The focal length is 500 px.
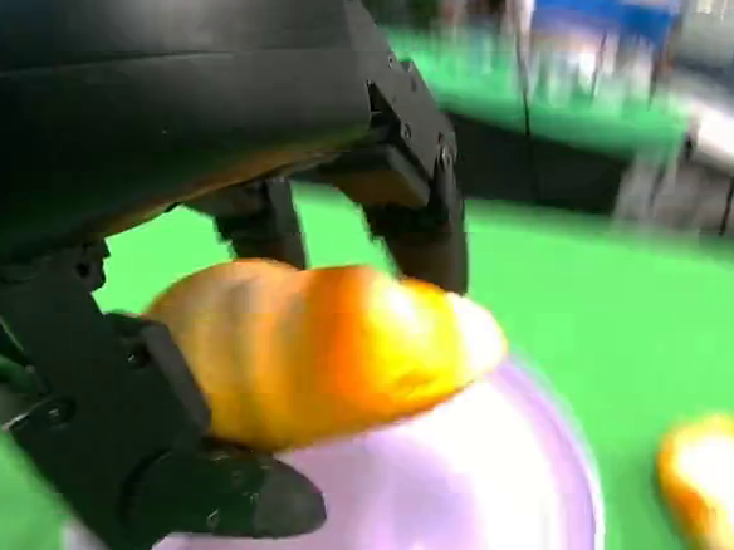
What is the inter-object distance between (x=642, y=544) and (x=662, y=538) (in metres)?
0.011

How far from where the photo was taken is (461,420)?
23.3 cm

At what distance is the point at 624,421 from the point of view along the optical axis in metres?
0.256

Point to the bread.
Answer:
(324, 349)

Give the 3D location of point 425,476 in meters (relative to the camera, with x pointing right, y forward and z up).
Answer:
(0.024, 0.204, -0.084)

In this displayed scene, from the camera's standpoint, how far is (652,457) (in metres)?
0.234

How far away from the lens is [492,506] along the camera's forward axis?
0.639ft

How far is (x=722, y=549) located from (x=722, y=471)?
1.27 inches

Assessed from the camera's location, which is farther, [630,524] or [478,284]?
[478,284]

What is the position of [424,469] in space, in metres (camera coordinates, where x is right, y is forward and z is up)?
(0.024, 0.207, -0.082)

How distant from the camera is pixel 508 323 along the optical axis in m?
0.325

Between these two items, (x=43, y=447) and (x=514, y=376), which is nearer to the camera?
(x=43, y=447)

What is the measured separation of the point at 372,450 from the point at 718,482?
0.469ft

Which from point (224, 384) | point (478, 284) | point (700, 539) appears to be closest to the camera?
point (224, 384)

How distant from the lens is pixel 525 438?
0.227m

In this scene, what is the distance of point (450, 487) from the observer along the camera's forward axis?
0.201 m

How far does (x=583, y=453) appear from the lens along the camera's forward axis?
0.209 metres

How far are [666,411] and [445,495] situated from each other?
15.1 centimetres

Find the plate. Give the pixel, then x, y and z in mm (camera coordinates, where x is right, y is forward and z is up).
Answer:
(474,486), at (44, 202, -88)
